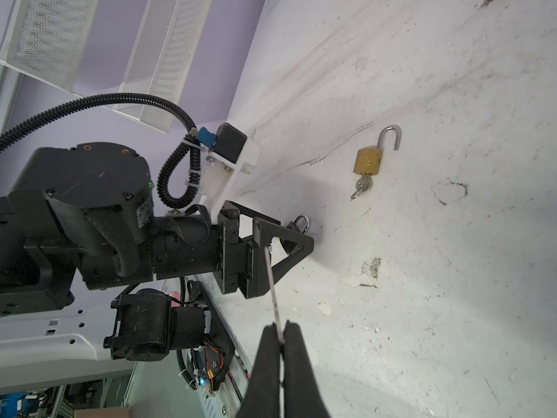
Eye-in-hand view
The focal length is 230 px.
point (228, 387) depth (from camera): 14 inches
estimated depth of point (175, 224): 9 inches
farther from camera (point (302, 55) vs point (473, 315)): point (302, 55)
